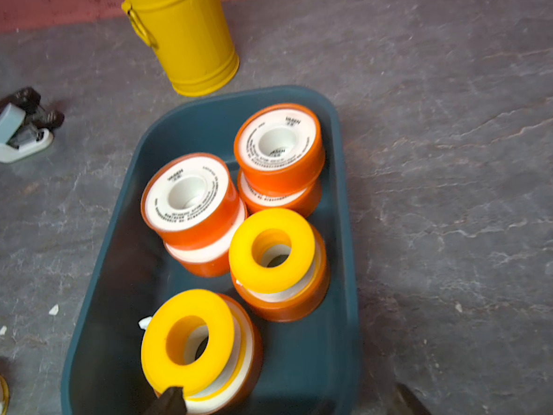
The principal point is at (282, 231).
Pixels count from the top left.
xyz of the orange roll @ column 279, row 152 relative to the camera, in centimeters, axes x right, y down, z forward.
(-0.1, -5.7, 26.3)
